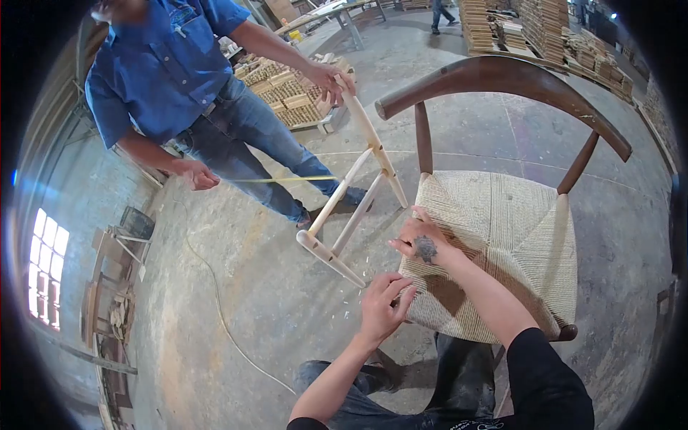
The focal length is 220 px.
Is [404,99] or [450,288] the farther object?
[450,288]

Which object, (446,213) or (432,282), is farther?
(446,213)

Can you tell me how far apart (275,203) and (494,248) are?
2.883ft

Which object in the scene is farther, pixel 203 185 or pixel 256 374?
pixel 256 374

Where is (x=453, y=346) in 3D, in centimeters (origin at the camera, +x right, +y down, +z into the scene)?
(26.5, 31.0, 45.9)

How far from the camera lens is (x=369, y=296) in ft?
1.25

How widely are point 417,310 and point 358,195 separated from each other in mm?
794

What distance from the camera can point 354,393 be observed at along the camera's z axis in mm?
411

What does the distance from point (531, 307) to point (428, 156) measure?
0.44 m

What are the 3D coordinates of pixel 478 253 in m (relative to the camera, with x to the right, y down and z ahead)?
(0.294, 0.065, 0.444)

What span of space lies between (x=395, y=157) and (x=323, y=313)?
0.90 meters

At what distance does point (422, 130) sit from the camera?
427 millimetres

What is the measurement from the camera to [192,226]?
1.86m

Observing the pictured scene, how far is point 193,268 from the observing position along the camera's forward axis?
5.149 ft

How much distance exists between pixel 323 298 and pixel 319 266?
169 millimetres

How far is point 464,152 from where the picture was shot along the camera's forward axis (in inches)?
42.74

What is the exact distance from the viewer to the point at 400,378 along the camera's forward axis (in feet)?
2.40

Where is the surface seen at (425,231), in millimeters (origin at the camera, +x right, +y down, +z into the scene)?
(158, 12, 446)

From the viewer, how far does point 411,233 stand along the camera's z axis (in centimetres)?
45.6

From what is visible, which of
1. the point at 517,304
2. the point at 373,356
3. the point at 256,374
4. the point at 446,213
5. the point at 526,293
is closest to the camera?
the point at 517,304

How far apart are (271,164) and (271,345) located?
1602mm

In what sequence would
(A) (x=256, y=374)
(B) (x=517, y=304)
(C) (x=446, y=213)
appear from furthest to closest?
(A) (x=256, y=374) → (C) (x=446, y=213) → (B) (x=517, y=304)

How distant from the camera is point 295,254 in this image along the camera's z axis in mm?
1190
